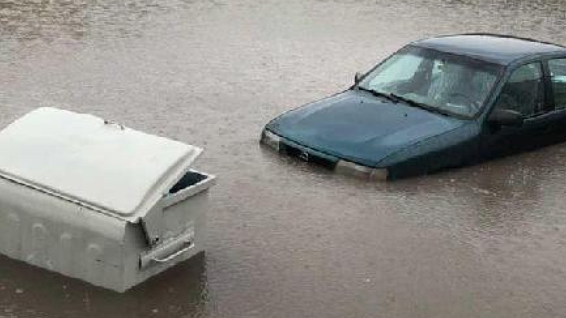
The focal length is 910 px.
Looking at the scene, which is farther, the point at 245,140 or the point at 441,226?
the point at 245,140

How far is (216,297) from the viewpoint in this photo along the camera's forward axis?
685 cm

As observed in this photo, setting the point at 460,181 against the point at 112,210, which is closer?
the point at 112,210

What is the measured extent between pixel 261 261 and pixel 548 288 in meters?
2.34

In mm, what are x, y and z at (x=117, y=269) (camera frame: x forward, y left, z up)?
(6552, 1189, -793)

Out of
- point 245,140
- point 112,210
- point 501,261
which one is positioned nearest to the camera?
point 112,210

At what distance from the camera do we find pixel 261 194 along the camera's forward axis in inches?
354

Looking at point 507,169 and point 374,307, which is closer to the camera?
point 374,307

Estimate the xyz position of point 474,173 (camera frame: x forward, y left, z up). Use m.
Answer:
(10.12, -2.14, -0.16)

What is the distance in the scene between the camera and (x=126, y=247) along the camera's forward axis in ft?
21.2

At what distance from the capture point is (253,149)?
1048cm

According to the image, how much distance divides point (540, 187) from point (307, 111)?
8.99 ft

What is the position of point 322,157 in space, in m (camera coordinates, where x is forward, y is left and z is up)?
(9.63, -0.42, 0.01)

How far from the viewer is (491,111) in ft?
33.5

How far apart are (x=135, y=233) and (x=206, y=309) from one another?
30.4 inches

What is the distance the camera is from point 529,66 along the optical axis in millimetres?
10769

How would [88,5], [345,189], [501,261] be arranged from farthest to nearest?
1. [88,5]
2. [345,189]
3. [501,261]

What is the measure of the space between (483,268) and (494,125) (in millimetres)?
2998

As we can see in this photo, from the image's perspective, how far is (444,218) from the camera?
343 inches

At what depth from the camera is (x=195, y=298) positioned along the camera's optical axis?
6825 millimetres

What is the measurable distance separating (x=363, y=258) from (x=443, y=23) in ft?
45.0

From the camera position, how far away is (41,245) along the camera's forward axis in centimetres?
682

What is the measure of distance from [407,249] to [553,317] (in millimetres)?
1518
